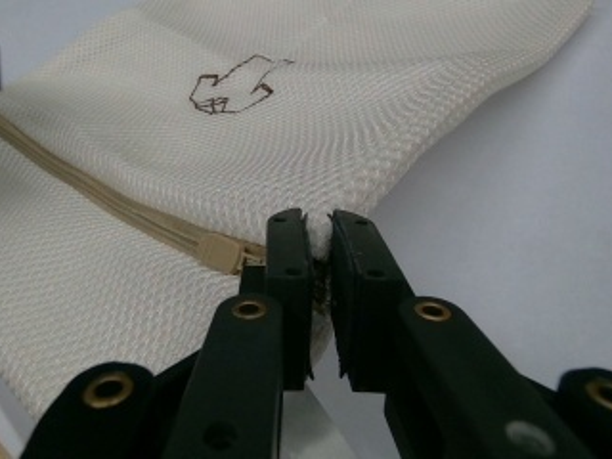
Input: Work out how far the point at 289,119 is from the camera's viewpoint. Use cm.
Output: 21.8 cm
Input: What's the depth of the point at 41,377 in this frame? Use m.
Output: 0.122 m
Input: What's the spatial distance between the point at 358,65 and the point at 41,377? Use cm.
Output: 21.9 cm
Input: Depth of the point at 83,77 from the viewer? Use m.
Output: 0.270 m
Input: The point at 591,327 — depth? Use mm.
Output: 152 mm
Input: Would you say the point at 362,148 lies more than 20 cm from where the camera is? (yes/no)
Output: no
